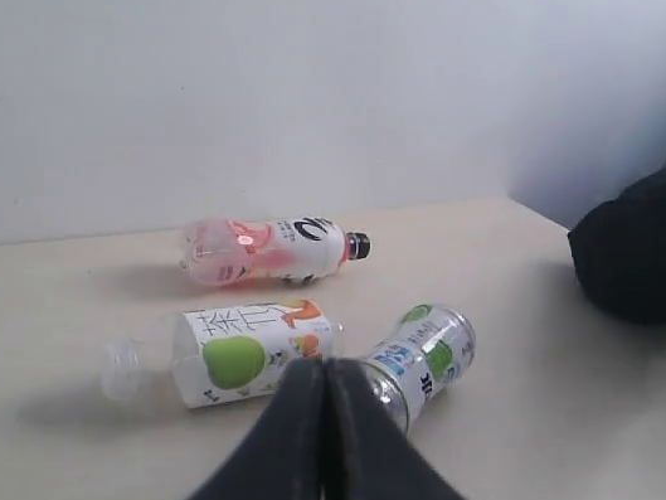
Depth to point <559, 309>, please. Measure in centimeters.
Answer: 74.9 centimeters
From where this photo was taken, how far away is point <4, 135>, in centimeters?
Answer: 59.5 centimeters
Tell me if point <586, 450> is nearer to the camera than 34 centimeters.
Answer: nope
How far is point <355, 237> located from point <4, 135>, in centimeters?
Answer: 36.6 centimeters
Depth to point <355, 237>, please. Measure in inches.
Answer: 27.0 inches
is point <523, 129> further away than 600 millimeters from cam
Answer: yep
